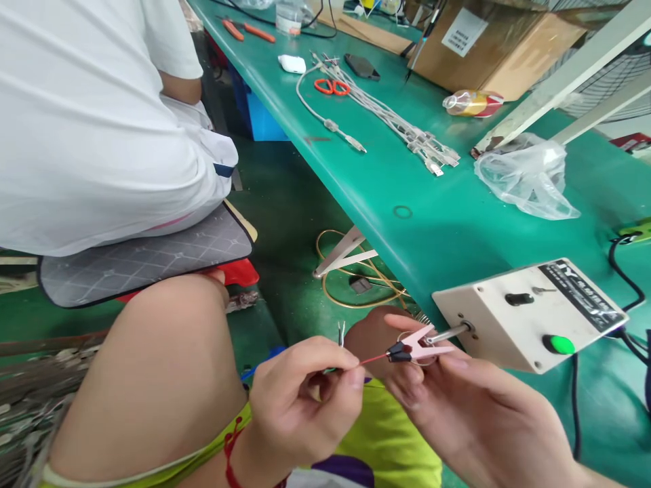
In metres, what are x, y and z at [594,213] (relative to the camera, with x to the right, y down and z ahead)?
(0.632, -0.097, 0.460)

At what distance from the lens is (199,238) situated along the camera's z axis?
48.9cm

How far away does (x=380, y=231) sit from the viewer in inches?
10.99

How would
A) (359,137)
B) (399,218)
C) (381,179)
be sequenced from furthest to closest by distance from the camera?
1. (359,137)
2. (381,179)
3. (399,218)

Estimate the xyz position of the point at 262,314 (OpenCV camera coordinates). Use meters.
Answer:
(-0.267, 0.400, 0.926)

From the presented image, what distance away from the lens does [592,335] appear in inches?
7.09

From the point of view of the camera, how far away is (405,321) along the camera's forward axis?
197mm

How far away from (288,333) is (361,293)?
39.3cm

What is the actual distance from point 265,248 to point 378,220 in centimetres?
90.3

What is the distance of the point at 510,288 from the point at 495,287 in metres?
0.017

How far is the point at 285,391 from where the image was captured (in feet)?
0.452

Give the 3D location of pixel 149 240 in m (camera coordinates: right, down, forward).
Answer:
(-0.377, -0.012, 0.477)

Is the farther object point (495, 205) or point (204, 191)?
point (204, 191)

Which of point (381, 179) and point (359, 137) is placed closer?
point (381, 179)

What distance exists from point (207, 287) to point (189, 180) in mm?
235

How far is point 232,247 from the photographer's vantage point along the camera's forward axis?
0.499m

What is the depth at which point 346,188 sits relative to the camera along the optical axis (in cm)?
30.9

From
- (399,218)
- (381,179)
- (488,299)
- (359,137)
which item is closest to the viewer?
(488,299)

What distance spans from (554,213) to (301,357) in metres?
0.496

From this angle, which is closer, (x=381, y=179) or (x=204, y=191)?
(x=381, y=179)

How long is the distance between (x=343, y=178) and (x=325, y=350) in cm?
29.0

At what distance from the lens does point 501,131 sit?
0.397 m

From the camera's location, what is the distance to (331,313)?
0.964 meters
